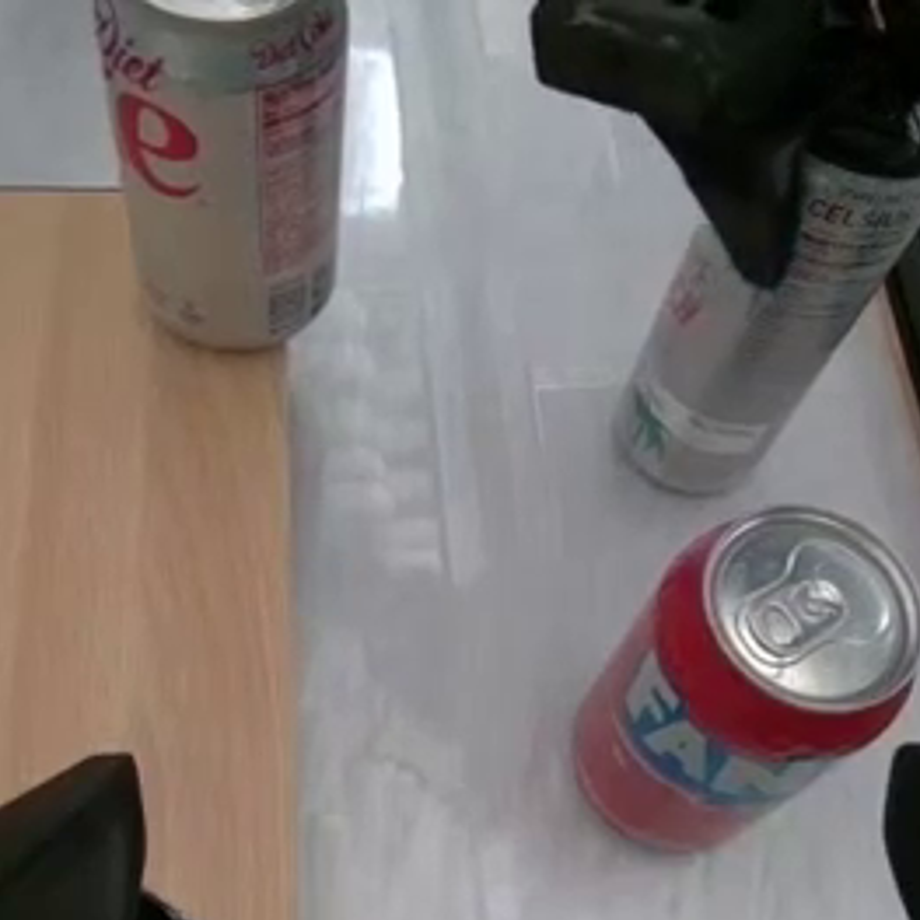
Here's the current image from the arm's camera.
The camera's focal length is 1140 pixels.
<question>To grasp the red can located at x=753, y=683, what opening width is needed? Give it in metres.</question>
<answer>about 0.057 m</answer>
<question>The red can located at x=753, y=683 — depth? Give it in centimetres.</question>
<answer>about 26.2 cm</answer>
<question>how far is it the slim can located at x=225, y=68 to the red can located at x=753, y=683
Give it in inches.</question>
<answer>about 7.6 in</answer>
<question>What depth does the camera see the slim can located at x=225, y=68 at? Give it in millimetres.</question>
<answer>about 275 mm</answer>
